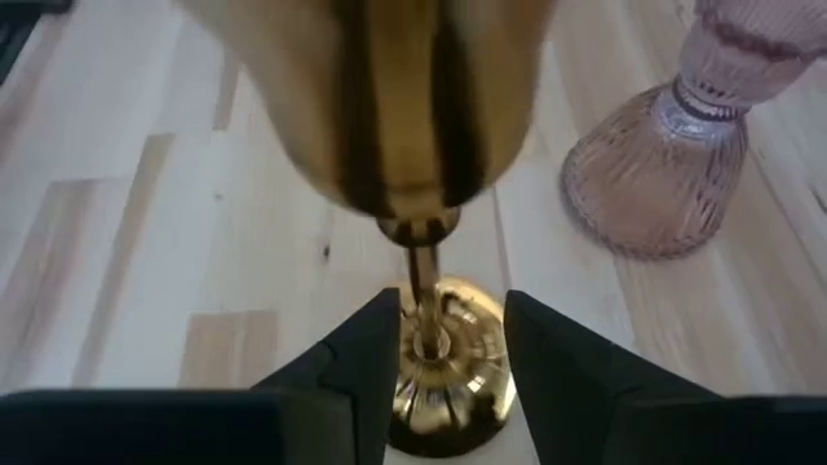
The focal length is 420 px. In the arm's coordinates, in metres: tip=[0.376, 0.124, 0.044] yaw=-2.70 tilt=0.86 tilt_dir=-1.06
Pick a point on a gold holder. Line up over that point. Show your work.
Gold holder: at (455, 382)
Spot straight below the gripper: (455, 306)
Error right in the picture: about 0.000 m
Error up in the picture: about -0.012 m
Picture right, in the arm's axes = (cos(yaw), sin(yaw)) = (cos(-2.70), sin(-2.70)) = (-0.904, -0.427)
Picture up, in the arm's axes = (-sin(yaw), cos(yaw)) = (0.427, -0.904)
Move = error right * picture right + error up * picture up = 0.000 * (-0.904, -0.427) + (-0.012) * (0.427, -0.904) = (-0.005, 0.011) m
Goal = tip + move = (0.376, 0.124) + (-0.005, 0.011) = (0.371, 0.135) m
Length of the move = sqrt((-0.005)^2 + 0.011^2) = 0.012 m
Lined up before the move (within 0.02 m)? 0.012 < 0.02, so yes
